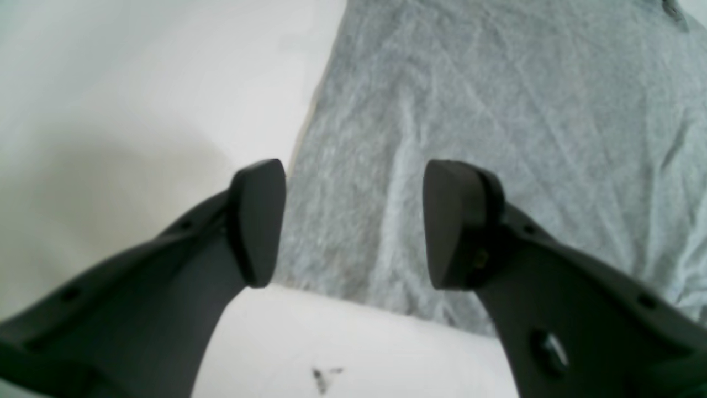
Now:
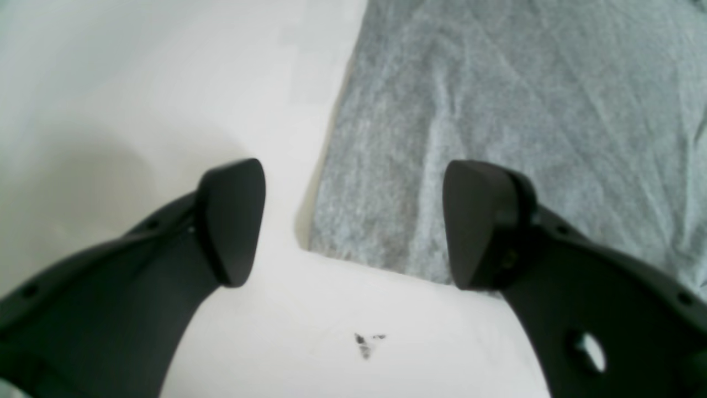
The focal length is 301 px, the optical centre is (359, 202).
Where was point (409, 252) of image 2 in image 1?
[369, 283]
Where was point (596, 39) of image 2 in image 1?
[559, 70]
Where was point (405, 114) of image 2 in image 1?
[370, 142]
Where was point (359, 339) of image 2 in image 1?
[316, 374]
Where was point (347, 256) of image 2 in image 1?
[306, 287]
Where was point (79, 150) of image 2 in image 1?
[34, 176]
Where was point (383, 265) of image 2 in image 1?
[343, 296]
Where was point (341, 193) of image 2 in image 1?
[303, 222]
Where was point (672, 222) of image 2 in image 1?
[633, 251]
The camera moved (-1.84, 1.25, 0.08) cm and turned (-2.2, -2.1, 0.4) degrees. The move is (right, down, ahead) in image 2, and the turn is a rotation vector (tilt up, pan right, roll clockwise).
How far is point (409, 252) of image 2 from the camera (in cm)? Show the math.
Same point in image 1: (369, 283)
Lens distortion: small
Corrected for the turn = (369, 283) rotated by (2.2, 2.1, -0.4) degrees = (380, 271)
Parallax in x = 380 - 409 = -29 px
Pixels from centre = 380 - 359 = 21 px
Depth = (focal length * move right - pixels from centre * move ahead) / parallax = (301 * (-1.84) - 21 * 0.08) / (-29) = (-553.84 - 1.68) / (-29) = -555.52 / (-29) = 19.2 cm
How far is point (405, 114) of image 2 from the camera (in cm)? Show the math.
Same point in image 1: (370, 142)
Lens distortion: small
Corrected for the turn = (370, 142) rotated by (2.2, 2.1, -0.4) degrees = (381, 130)
Parallax in x = 381 - 405 = -24 px
Pixels from centre = 381 - 359 = 22 px
Depth = (focal length * move right - pixels from centre * move ahead) / parallax = (301 * (-1.84) - 22 * 0.08) / (-24) = (-553.84 - 1.76) / (-24) = -555.6 / (-24) = 23.2 cm
